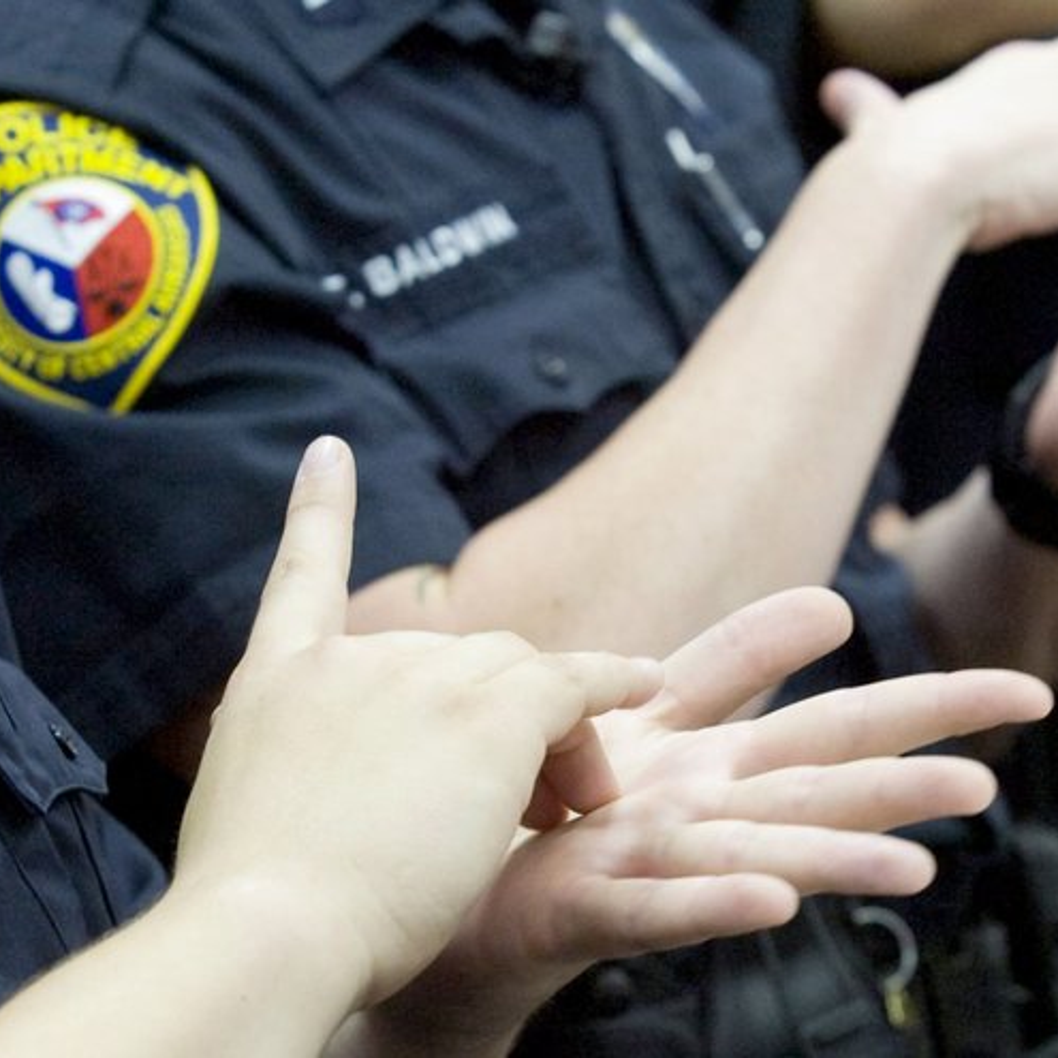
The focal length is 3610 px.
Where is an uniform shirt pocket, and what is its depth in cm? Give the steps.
Pixel: (507, 315)
Edge pixels: (358, 306), (674, 340)
Size in pixels = √((674 - 358)² + (340 - 306)²) = 318 px
Real size ≈ 10.6 cm
Distance from the camera = focal length × real size / size in pixels = 3610 × 10.6 / 318 = 120.3 cm
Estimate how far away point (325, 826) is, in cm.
84.7
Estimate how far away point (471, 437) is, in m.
1.18
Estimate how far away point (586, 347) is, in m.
1.22
